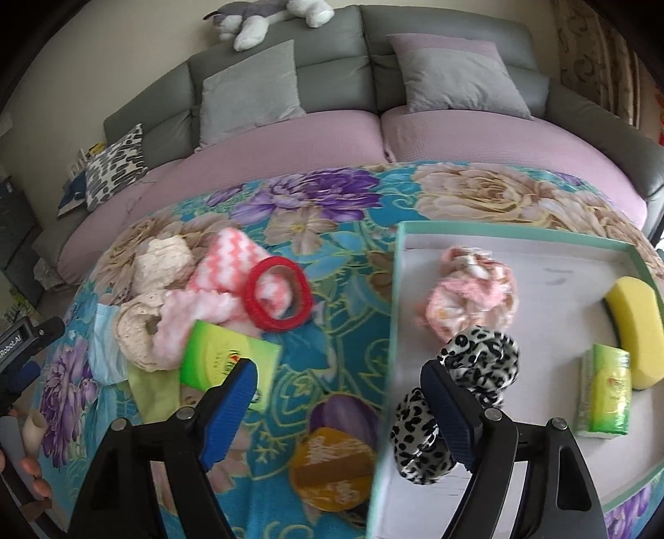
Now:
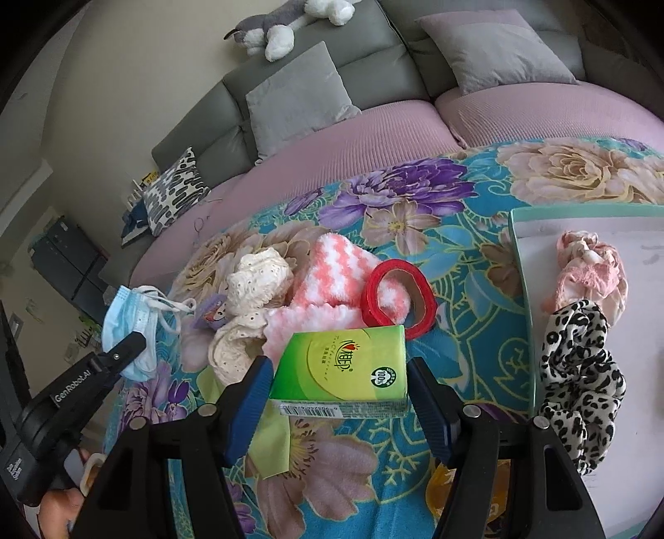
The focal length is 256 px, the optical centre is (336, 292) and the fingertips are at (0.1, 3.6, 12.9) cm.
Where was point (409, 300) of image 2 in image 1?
[291, 295]
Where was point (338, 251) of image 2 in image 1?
[233, 244]
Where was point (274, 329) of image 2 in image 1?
[168, 309]
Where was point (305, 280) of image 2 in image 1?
[198, 268]
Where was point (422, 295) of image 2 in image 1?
[300, 292]
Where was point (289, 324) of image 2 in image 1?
[180, 305]
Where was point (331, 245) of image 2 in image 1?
[228, 238]
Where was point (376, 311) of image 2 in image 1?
[254, 301]
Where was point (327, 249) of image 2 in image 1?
[223, 241]
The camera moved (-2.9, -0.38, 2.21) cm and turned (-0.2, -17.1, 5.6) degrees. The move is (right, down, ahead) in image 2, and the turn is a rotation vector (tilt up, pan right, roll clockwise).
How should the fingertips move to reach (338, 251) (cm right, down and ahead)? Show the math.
Same point in image 1: (233, 244)
Lens distortion: too large to triangulate
Depth by eye ≈ 19.2 cm
Right of the camera = (x - centre x) × depth / focal length = (338 - 336) × 19.2 / 256 = 0.1 cm
Down from the camera = (y - centre y) × depth / focal length = (251 - 292) × 19.2 / 256 = -3.1 cm
From the fingertips = (right, down, depth) - fingertips = (0.1, -3.1, 19.2) - (0.1, 3.6, 12.9) = (0.0, -6.7, 6.3) cm
Between the fingers? no
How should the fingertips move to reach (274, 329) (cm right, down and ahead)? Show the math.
Same point in image 1: (168, 309)
Lens distortion: too large to triangulate
Depth by eye ≈ 17.1 cm
Right of the camera ≈ -4.3 cm
Down from the camera ≈ 2.5 cm
From the fingertips = (right, down, depth) - fingertips = (-4.3, 2.5, 17.1) - (0.1, 3.6, 12.9) = (-4.4, -1.1, 4.2) cm
Between the fingers? no
